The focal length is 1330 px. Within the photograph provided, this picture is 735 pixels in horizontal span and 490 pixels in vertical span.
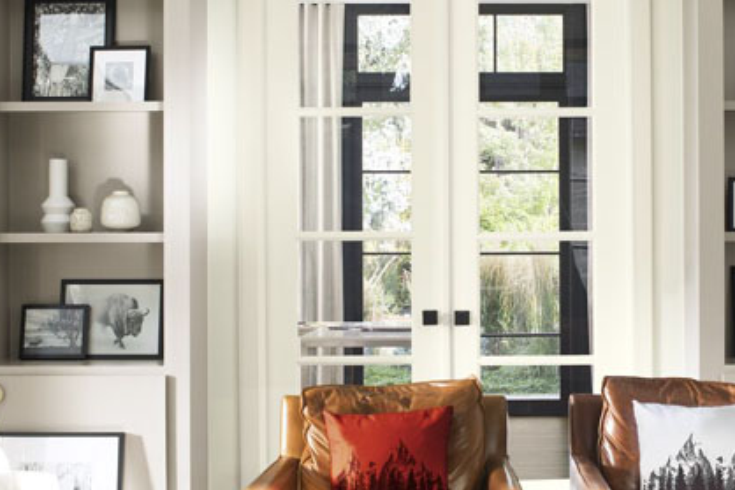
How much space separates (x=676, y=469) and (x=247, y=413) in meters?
2.27

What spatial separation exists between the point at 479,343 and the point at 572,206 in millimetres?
680

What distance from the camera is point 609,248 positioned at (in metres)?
5.40

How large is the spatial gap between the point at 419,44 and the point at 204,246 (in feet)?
3.89

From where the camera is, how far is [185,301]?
199 inches

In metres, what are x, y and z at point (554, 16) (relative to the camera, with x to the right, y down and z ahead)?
(0.77, -0.93, 5.45)

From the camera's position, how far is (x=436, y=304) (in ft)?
17.8

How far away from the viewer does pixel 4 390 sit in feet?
16.7

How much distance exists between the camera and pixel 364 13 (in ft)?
18.0

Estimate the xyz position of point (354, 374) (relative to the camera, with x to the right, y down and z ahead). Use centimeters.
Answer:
(-5, 53, 547)

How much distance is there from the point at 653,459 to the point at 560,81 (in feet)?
7.12

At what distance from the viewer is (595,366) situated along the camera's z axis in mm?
5388

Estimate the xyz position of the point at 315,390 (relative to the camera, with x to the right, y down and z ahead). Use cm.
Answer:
(-15, 43, 391)

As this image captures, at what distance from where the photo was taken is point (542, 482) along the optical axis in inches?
212

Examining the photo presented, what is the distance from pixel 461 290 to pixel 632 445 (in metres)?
1.78

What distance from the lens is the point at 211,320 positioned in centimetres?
541

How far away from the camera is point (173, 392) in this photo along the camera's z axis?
507cm

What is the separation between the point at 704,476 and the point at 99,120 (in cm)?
296
